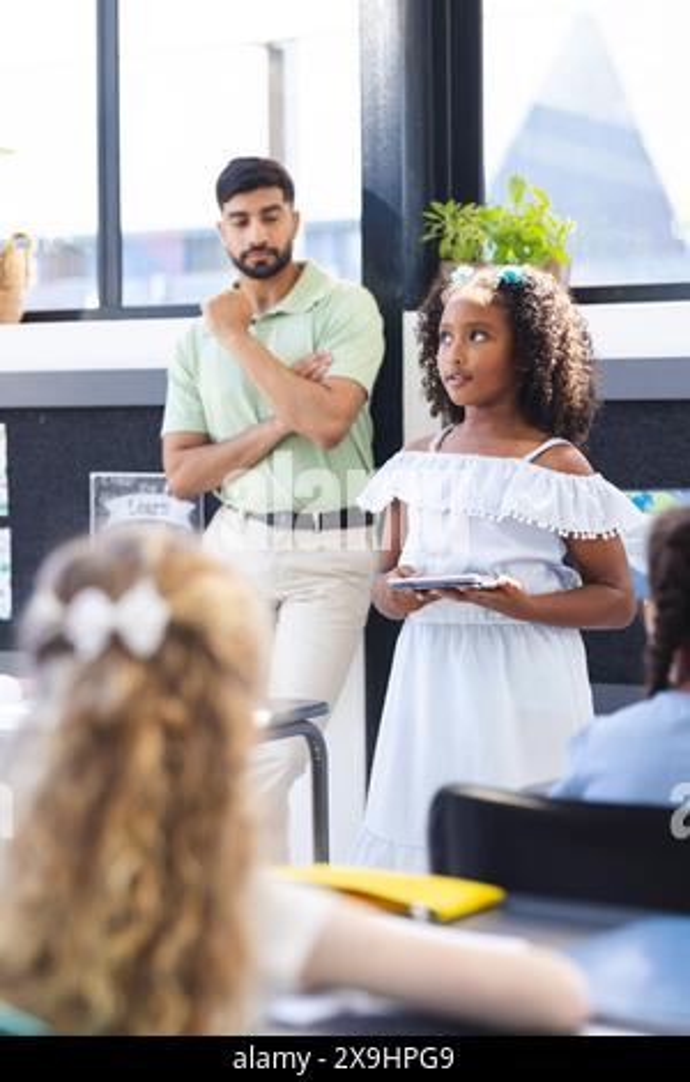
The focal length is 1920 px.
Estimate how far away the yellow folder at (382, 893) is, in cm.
181.2
